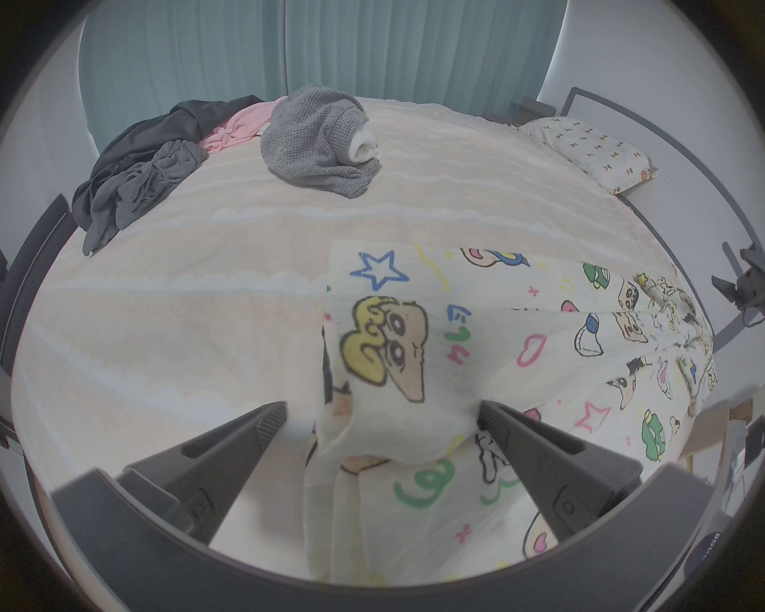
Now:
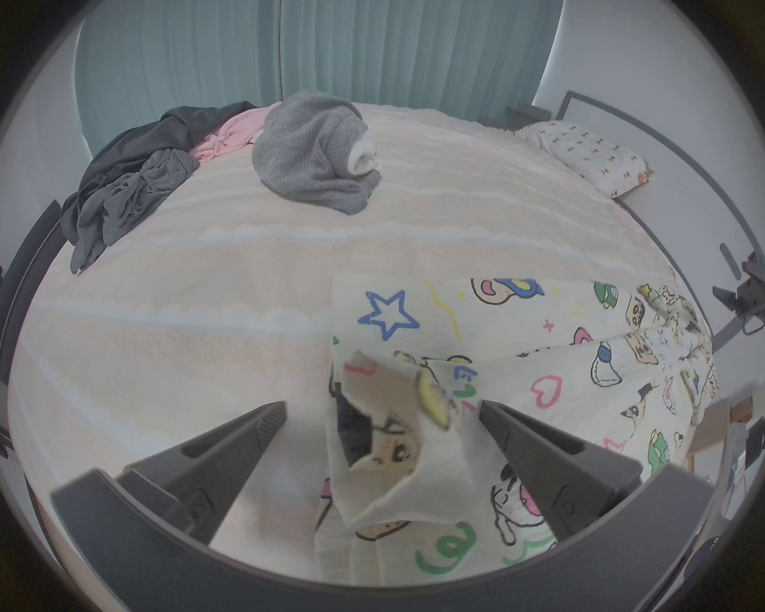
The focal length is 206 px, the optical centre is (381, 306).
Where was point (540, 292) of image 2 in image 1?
[526, 263]
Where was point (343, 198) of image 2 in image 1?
[345, 183]
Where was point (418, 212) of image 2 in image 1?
[413, 195]
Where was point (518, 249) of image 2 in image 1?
[508, 230]
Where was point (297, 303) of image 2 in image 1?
[299, 268]
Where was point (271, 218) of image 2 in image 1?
[278, 200]
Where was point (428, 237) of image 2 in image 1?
[422, 216]
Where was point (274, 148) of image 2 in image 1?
[281, 138]
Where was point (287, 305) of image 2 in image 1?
[290, 270]
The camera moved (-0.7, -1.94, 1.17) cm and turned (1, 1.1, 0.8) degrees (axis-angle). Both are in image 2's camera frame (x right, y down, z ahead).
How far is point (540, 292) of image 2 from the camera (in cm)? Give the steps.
Same point in image 1: (526, 263)
Lens distortion: too large to triangulate
Estimated depth ≈ 11.9 cm
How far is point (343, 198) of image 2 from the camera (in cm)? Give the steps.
Same point in image 1: (345, 183)
Lens distortion: too large to triangulate
Estimated depth ≈ 16.4 cm
